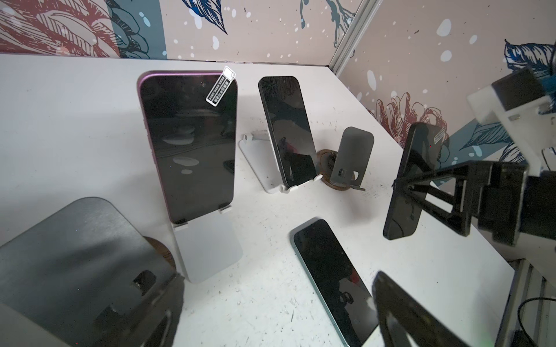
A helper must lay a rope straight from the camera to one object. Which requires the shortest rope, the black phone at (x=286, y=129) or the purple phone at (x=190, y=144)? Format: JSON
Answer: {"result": "the purple phone"}
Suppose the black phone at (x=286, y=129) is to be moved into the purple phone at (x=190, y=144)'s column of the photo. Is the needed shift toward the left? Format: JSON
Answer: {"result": "yes"}
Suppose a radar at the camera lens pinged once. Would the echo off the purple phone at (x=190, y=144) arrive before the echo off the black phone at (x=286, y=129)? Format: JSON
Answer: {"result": "yes"}
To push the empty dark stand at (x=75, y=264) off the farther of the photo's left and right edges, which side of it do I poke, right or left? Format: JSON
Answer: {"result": "left"}
